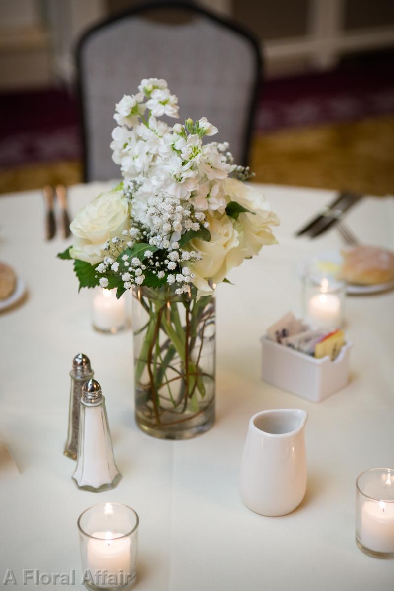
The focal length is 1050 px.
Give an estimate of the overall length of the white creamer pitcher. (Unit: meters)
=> 0.11 metres
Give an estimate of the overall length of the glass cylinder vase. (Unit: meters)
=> 0.16 metres
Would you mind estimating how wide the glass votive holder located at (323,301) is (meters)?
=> 0.06 metres
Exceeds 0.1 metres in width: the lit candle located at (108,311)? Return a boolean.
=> False
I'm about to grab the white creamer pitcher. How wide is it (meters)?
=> 0.06 metres
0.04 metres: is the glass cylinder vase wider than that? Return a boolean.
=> True
